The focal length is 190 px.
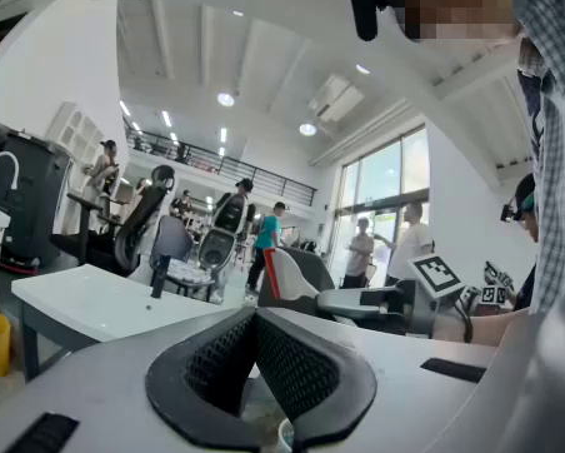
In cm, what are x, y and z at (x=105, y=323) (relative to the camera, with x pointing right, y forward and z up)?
(-47.6, 35.9, -28.5)

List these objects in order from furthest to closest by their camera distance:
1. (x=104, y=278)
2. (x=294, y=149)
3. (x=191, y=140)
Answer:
(x=294, y=149)
(x=191, y=140)
(x=104, y=278)

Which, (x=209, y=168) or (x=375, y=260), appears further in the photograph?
(x=209, y=168)

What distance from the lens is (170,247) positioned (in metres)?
1.312

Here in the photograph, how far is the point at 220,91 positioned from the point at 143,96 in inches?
103.64

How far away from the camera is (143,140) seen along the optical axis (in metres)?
4.887

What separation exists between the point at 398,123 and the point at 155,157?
6783 mm

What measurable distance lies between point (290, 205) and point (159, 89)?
5.924 metres

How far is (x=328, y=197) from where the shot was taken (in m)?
6.124

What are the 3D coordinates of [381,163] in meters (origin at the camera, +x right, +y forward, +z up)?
(2.720, 4.796, 1.655)

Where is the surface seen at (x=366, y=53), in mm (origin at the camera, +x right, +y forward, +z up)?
(1983, 3084, 3648)

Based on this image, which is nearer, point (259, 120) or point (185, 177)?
point (185, 177)

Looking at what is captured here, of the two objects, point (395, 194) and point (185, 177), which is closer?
point (395, 194)

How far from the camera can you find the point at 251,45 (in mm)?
3508

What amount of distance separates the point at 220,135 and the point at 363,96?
4445mm

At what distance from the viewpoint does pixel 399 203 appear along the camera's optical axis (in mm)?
3988

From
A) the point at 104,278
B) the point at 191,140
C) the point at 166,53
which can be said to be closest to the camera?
the point at 104,278

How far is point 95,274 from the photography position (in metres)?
0.523

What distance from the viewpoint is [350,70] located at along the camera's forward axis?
3.777m

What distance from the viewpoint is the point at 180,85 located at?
15.284ft

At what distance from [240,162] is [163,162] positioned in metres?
2.516

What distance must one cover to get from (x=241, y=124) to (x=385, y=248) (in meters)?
5.641

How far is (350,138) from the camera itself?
5090 millimetres
